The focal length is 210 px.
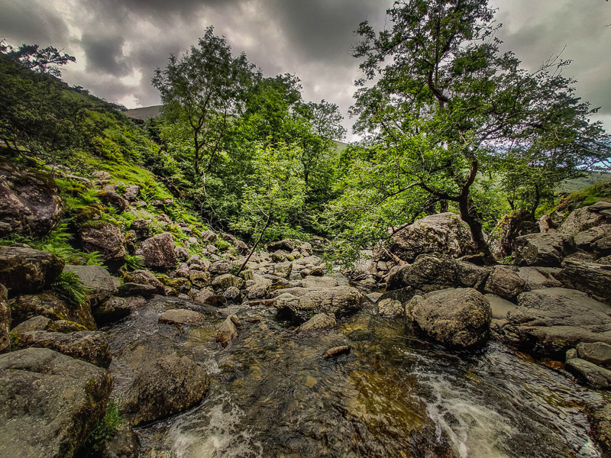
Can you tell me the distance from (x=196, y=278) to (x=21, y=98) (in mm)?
6576

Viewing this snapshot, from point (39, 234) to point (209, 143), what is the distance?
13.8 metres

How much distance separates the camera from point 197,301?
7449 mm

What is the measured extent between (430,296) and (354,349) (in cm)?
289

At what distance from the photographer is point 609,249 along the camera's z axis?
7328 mm

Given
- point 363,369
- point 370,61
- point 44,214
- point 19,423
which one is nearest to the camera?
point 19,423

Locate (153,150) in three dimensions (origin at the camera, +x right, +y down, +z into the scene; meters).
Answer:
(-13.01, -6.72, 18.08)

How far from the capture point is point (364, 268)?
11672 millimetres

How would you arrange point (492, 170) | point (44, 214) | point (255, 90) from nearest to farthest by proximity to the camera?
point (44, 214) < point (492, 170) < point (255, 90)

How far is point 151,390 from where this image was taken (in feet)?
10.2

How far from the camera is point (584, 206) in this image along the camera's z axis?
9.50 m

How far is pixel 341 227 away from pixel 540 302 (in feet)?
20.8

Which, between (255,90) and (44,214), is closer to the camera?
(44,214)

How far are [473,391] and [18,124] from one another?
11245 millimetres

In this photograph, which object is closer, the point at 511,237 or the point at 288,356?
the point at 288,356

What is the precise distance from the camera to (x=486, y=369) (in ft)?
14.5

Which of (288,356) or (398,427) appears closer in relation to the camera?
(398,427)

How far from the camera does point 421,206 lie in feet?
27.8

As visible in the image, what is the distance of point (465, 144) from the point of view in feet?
19.4

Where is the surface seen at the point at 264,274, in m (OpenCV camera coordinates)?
(-2.09, 2.32, 10.77)

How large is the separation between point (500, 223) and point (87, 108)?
763 inches

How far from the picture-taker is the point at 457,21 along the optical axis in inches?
375

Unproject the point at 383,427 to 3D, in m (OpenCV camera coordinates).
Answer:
(1.15, 2.94, 3.12)
